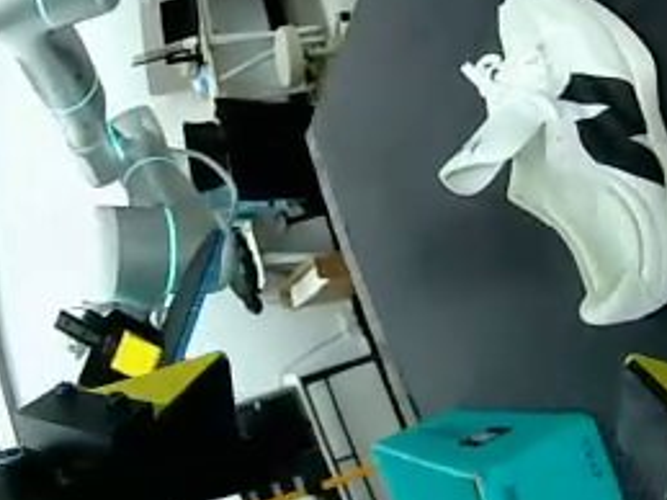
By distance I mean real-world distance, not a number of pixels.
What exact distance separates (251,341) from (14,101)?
234.9cm

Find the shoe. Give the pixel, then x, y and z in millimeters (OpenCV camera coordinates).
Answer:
(588,150), at (170, -64, 331)

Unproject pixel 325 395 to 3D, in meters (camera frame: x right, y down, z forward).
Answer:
(-0.069, 0.919, 3.361)

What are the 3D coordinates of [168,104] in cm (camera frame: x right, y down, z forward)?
(-117.6, -96.6, 359.2)

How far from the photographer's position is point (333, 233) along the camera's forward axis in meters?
3.163

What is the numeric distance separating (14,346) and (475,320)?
3211 millimetres

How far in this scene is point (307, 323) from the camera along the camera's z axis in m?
3.448

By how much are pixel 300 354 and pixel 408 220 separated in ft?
8.686

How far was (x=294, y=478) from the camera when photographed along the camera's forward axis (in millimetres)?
2795

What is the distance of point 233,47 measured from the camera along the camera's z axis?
3.391 metres

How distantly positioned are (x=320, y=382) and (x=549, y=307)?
2.917 meters

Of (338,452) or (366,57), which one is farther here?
(338,452)

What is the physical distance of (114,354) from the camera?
373 millimetres

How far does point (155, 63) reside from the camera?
11.452ft

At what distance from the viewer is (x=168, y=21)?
340.9 cm

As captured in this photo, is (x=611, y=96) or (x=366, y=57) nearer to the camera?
(x=611, y=96)

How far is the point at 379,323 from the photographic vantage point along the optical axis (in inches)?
44.87

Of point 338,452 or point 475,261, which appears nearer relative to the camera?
point 475,261
